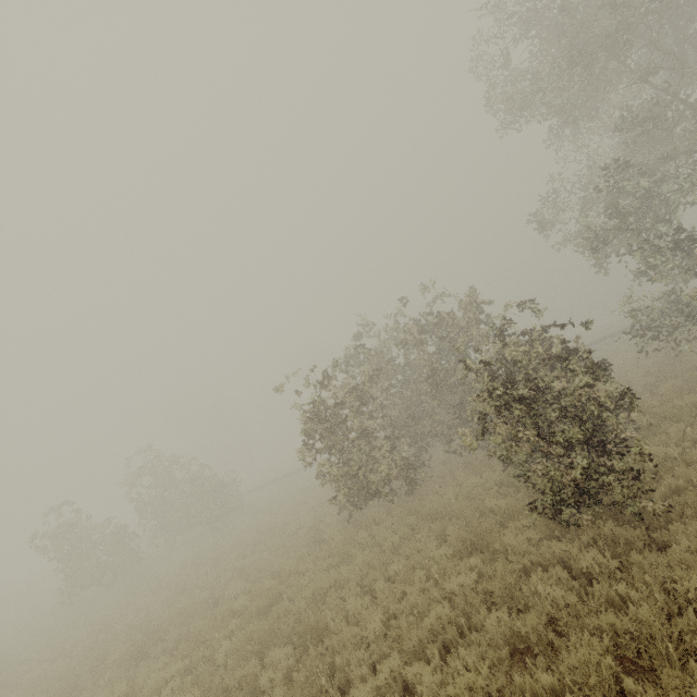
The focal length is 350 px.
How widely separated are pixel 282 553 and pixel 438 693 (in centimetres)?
852

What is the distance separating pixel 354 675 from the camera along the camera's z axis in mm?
5762

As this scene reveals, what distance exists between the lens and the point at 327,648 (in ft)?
23.7

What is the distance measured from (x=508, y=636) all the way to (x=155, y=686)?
7918 mm

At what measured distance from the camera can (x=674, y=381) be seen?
39.4 feet

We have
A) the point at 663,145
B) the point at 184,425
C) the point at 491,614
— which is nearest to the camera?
the point at 491,614

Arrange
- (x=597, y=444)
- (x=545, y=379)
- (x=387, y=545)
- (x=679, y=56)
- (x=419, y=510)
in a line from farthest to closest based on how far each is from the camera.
1. (x=679, y=56)
2. (x=419, y=510)
3. (x=387, y=545)
4. (x=545, y=379)
5. (x=597, y=444)

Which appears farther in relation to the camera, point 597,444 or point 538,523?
point 538,523

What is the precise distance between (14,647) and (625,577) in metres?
25.4

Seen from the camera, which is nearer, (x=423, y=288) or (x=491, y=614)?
(x=491, y=614)

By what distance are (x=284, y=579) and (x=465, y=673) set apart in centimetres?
727

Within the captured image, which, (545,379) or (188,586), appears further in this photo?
(188,586)

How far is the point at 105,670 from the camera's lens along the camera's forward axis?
381 inches

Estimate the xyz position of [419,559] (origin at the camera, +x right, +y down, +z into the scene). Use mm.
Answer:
(1711, 5055, 8359)

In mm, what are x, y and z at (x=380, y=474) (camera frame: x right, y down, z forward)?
(977, 3827, 10602)

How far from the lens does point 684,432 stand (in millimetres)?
9469

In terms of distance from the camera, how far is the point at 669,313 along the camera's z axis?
13.0 metres

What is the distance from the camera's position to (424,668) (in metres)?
5.32

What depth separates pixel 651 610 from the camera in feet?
14.9

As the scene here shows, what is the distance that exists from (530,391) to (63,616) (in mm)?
25613

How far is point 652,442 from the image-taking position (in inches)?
331

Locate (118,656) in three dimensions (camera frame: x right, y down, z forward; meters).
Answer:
(-6.66, 8.89, 10.07)

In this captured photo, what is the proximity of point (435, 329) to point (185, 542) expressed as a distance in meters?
22.2
